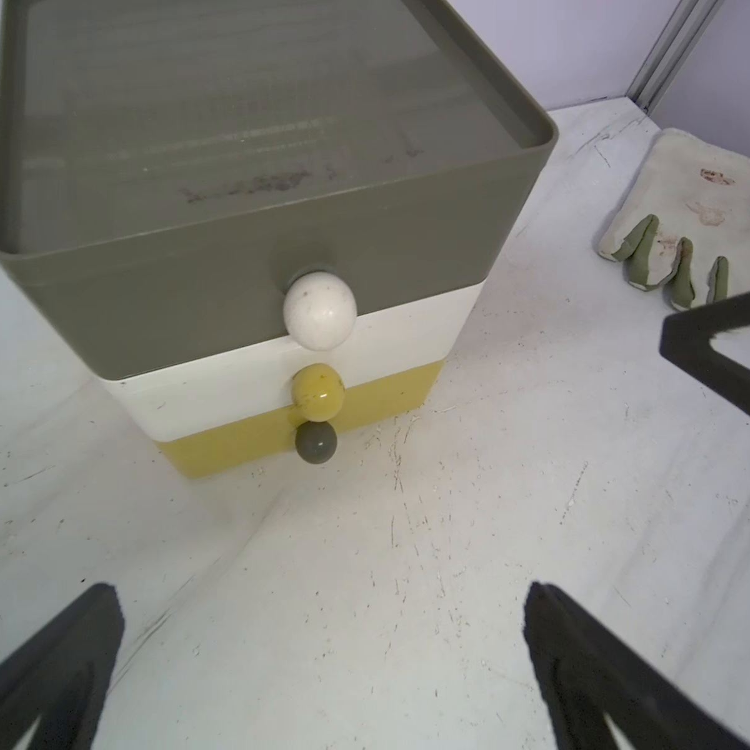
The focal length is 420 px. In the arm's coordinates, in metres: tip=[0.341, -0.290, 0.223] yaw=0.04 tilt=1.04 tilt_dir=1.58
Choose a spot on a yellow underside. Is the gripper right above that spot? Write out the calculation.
Yellow underside: pixel (218, 449)
Spot straight below the gripper: (313, 638)
Gap right in the image ≈ -0.064 m
Gap up in the image ≈ 0.097 m
Image right, in the arm's axes = (cos(yaw), sin(yaw)) = (cos(0.04), sin(0.04)) = (0.999, 0.040)
Image up, in the arm's axes = (-sin(yaw), cos(yaw)) = (-0.040, 0.999)
Move = gap right × image right + gap up × image up = -0.064 × (0.999, 0.040) + 0.097 × (-0.040, 0.999) = (-0.068, 0.094) m
Target = tip + move = (0.341, -0.290) + (-0.068, 0.094) = (0.273, -0.196) m
Length of the move = √((-0.068)² + 0.094²) = 0.116 m
Lined up (within 0.02 m)? 0.116 ≥ 0.02, so no
